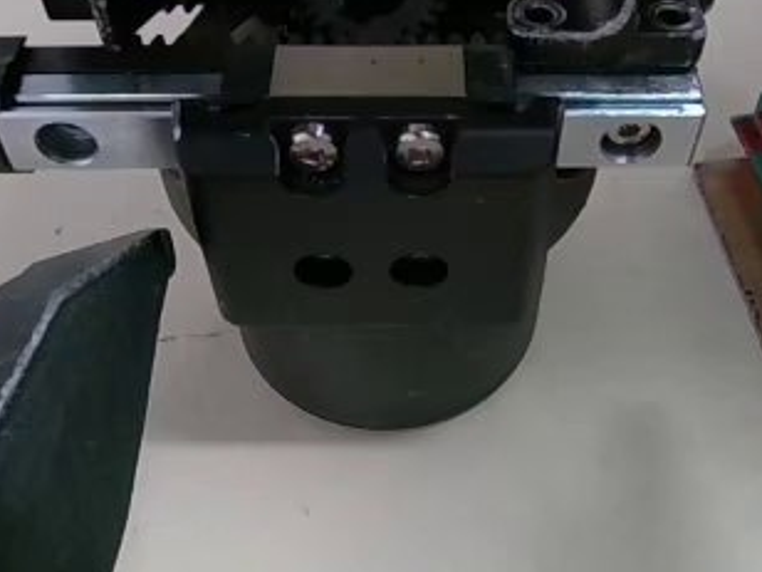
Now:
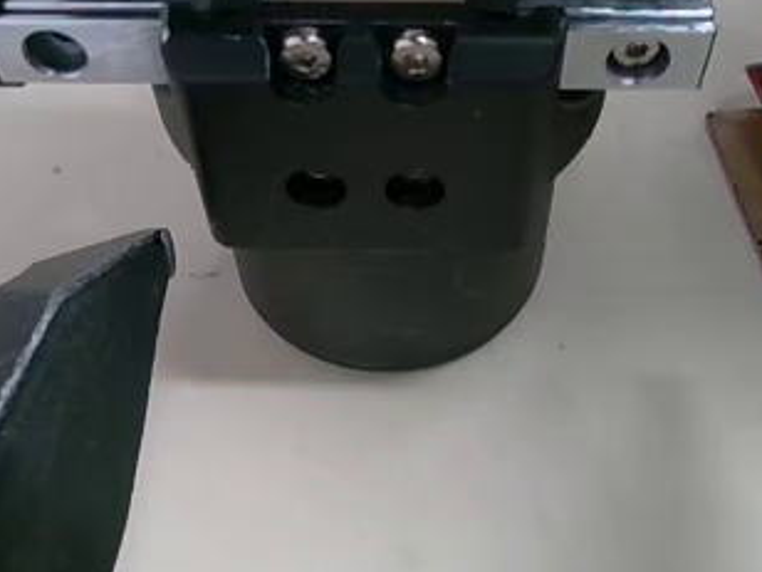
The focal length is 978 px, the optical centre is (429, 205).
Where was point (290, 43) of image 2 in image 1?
[298, 139]
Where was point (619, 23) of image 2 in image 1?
[612, 107]
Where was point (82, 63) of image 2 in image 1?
[92, 150]
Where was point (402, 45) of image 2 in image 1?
[406, 139]
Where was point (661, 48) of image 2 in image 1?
[653, 129]
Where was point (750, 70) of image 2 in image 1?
[735, 122]
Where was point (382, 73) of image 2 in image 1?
[387, 165]
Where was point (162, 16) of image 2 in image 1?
[172, 111]
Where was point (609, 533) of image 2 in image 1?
out of view
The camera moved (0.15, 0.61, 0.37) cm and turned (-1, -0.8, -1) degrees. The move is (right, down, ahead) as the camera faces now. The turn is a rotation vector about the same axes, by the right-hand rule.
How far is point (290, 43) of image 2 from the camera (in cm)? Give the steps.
In image 1: (298, 139)
Lens distortion: small
With the camera's turn undone = (298, 139) rotated by (1, 0.8, 1) degrees = (313, 120)
Shift in y = 120 − 43 = 77 px
Pixels from centre = 120 − 205 = -85 px
Depth = (focal length × move down − pixels from centre × move ahead) / shift = (978 × 0.61 − (-85) × 0.37) / 77 = (596.58 − (-31.45)) / 77 = 628.03 / 77 = 8.2 cm
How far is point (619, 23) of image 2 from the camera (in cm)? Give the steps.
In image 1: (612, 107)
Lens distortion: small
With the camera's turn undone = (612, 107) rotated by (1, 0.8, 1) degrees = (628, 93)
Shift in y = 93 − 23 = 70 px
Pixels from centre = 93 − 205 = -112 px
Depth = (focal length × move down − pixels from centre × move ahead) / shift = (978 × 0.61 − (-112) × 0.37) / 70 = (596.58 − (-41.44)) / 70 = 638.02 / 70 = 9.1 cm
